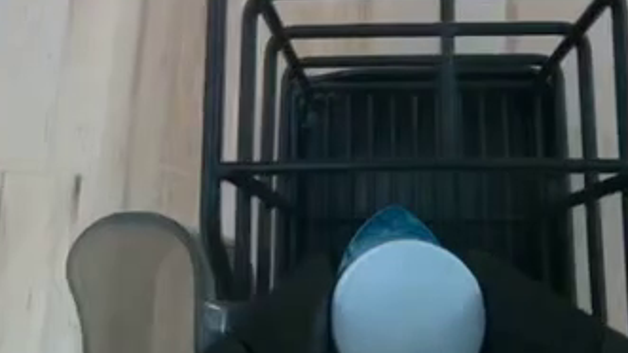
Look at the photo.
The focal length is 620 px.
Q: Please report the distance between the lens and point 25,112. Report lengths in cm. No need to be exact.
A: I'd estimate 21 cm.
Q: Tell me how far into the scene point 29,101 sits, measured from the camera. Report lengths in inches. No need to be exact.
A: 8 in, roughly.
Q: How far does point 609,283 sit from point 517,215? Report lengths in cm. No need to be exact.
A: My estimate is 3 cm.
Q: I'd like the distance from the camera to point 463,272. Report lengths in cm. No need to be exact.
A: Roughly 9 cm.
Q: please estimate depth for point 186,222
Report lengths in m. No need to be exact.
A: I'd estimate 0.20 m.
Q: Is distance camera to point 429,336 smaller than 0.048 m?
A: Nope
